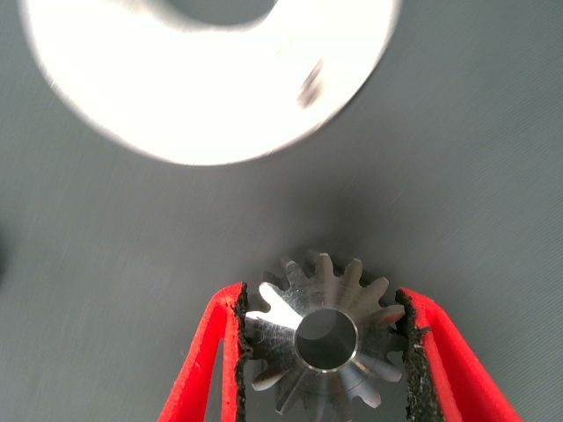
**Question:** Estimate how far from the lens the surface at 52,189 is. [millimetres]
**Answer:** 126 millimetres

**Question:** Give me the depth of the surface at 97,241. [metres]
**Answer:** 0.126 metres

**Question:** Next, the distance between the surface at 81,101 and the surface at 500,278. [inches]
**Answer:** 6.6 inches

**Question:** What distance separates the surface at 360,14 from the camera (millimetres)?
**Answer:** 129 millimetres

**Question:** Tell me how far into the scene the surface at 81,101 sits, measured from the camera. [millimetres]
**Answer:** 122 millimetres

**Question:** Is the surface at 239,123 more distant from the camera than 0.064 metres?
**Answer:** yep

